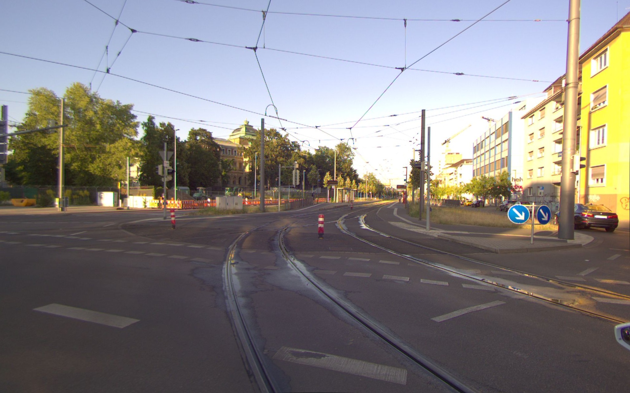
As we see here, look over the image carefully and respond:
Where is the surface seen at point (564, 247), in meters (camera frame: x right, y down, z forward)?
(7.19, 1.37, 9.42)

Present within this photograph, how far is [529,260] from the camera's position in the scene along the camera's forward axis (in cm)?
755

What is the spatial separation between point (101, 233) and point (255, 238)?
211 inches

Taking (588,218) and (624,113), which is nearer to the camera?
(588,218)

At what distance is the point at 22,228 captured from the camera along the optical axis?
40.3 feet

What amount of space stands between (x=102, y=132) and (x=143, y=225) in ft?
192

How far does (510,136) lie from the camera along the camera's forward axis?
204ft

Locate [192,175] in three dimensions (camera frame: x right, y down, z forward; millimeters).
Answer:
(-30879, -5529, 79884)

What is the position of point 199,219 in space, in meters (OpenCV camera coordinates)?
(-6.43, 1.07, 17.61)

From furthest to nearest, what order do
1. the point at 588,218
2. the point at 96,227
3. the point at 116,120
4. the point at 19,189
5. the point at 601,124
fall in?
1. the point at 116,120
2. the point at 19,189
3. the point at 601,124
4. the point at 588,218
5. the point at 96,227

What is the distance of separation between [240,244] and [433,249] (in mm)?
5458

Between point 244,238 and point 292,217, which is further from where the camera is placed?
point 292,217

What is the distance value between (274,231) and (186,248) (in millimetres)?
4515

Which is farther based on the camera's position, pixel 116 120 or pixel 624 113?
pixel 116 120

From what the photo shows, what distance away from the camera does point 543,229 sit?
14.9 metres

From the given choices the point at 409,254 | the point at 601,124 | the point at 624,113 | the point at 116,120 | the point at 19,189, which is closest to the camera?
the point at 409,254

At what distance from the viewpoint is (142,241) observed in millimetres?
9498

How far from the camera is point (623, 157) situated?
85.9 feet

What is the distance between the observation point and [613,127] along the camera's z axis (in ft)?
86.8

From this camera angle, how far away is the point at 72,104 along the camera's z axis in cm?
6125

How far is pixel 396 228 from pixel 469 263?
22.6 feet

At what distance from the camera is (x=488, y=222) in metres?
19.2

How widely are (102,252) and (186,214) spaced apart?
13791 millimetres
